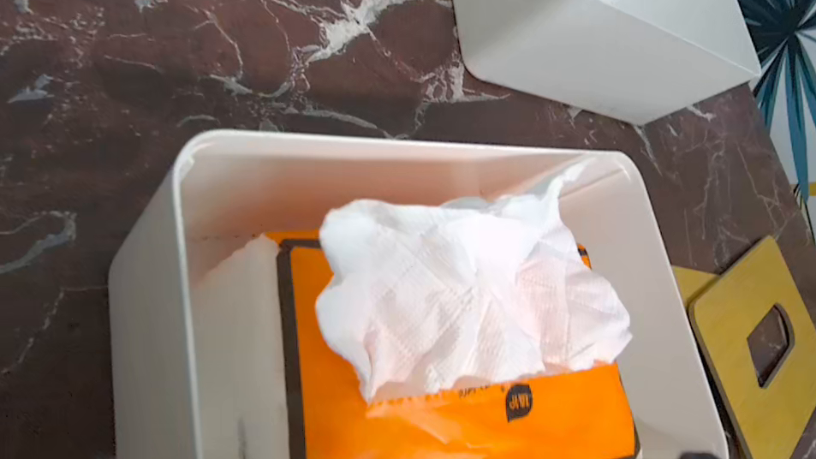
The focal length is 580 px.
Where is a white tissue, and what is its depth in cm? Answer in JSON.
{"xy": [462, 299], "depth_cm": 17.8}
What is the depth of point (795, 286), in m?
0.544
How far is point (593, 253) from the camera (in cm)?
27.8
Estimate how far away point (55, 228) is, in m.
0.203
